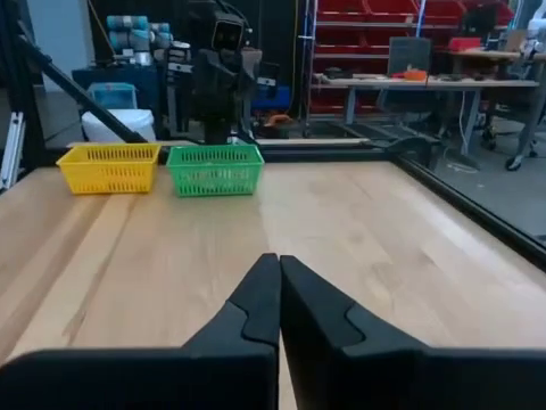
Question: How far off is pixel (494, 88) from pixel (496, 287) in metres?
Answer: 3.64

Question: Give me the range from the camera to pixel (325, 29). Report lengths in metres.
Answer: 3.92

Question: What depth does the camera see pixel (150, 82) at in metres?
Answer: 2.47

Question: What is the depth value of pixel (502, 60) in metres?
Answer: 3.38

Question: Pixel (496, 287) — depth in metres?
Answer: 0.40

